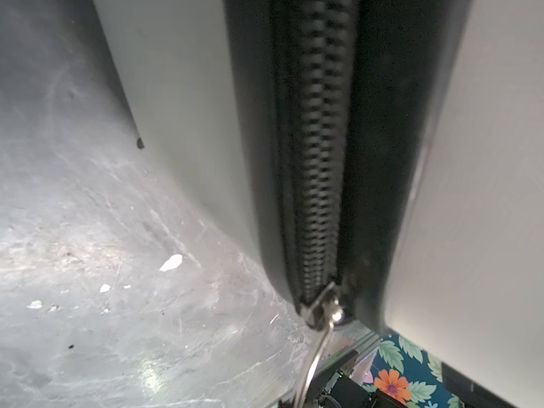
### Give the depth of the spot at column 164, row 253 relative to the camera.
approximately 17.9 centimeters

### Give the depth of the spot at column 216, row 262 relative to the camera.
approximately 21.3 centimeters

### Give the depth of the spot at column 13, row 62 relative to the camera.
approximately 11.0 centimeters

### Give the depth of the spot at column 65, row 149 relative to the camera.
approximately 12.9 centimeters

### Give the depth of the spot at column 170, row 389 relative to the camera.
approximately 22.1 centimeters

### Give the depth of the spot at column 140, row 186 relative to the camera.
approximately 15.6 centimeters

